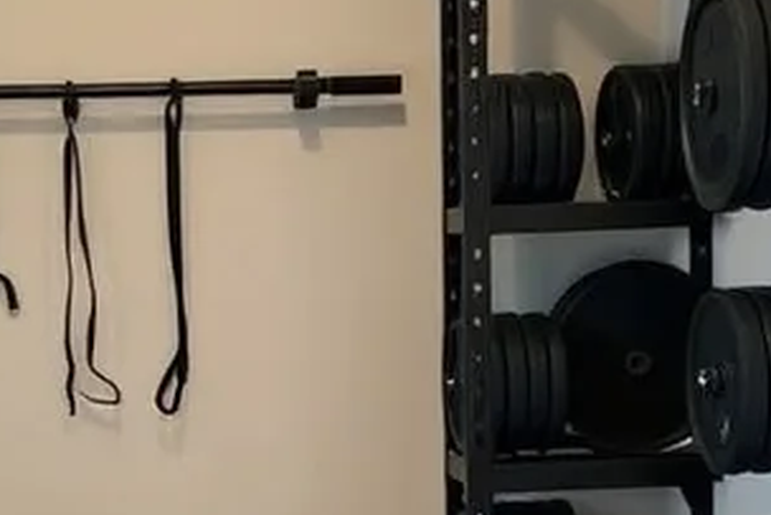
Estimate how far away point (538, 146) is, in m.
2.99
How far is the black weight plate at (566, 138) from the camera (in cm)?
301.0
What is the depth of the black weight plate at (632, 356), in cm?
308.6
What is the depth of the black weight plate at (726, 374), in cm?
245.1
